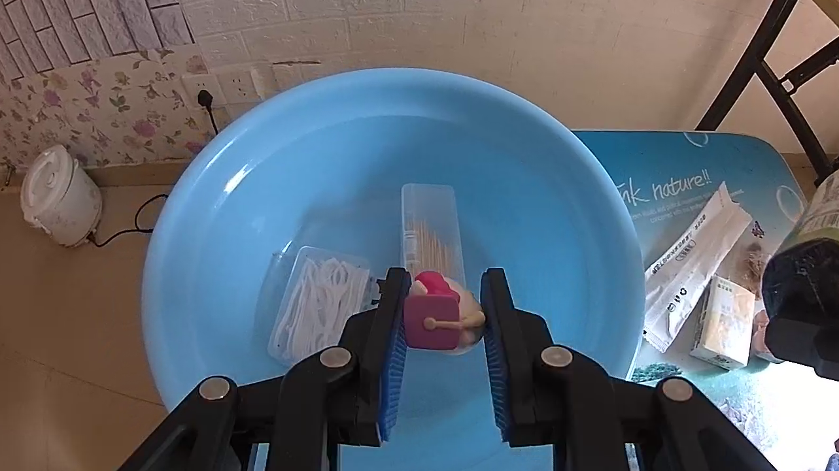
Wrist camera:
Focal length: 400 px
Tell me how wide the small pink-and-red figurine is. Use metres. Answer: 0.021 meters
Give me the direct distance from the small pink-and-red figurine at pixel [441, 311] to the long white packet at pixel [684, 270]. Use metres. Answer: 0.245 meters
